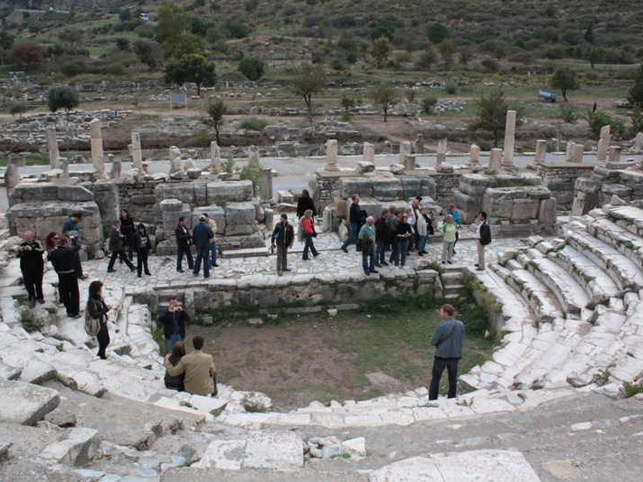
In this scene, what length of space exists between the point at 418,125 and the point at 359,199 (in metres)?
24.1

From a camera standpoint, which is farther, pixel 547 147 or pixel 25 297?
pixel 547 147

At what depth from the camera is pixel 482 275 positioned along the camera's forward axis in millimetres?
11326

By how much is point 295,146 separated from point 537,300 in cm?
2104

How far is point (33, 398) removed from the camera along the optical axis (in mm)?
5090

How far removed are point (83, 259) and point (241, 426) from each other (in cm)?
763

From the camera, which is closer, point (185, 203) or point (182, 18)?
point (185, 203)

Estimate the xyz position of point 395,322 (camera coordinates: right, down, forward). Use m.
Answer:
(1.36, 1.50, 10.42)

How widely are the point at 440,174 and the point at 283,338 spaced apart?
8549 mm

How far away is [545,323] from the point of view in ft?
30.5

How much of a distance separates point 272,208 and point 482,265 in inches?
293

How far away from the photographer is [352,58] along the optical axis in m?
62.0

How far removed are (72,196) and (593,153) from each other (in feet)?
82.8

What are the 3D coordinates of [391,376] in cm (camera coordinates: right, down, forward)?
(105, 205, 856)

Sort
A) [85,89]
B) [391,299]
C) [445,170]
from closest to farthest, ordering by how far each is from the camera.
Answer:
[391,299] < [445,170] < [85,89]

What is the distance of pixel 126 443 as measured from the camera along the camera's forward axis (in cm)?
494

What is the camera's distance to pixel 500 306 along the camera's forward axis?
10013mm

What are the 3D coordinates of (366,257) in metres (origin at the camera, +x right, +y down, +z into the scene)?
(0.87, 0.31, 10.93)

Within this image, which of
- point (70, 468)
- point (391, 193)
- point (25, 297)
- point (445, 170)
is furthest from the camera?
point (445, 170)

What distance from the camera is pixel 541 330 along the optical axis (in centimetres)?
904

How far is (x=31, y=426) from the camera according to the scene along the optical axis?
4.76 metres

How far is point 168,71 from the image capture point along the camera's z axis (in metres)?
45.5

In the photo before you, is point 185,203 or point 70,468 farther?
point 185,203
